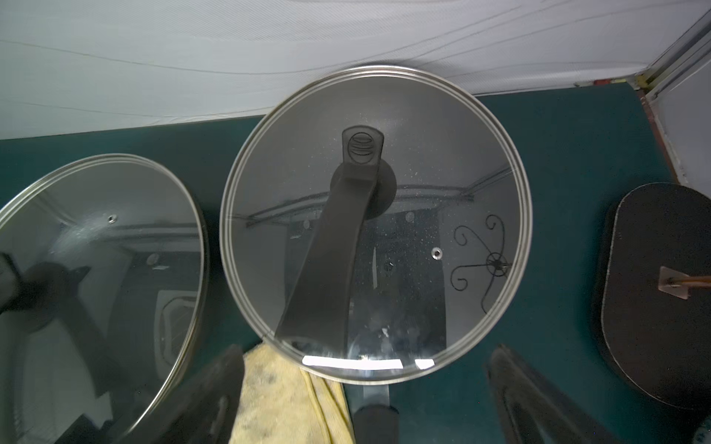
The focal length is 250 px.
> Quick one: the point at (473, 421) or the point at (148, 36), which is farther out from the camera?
The point at (148, 36)
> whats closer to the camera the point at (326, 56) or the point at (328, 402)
The point at (328, 402)
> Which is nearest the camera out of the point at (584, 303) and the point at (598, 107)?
The point at (584, 303)
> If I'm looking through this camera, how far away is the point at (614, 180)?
31 cm
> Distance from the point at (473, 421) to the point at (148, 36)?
57 cm
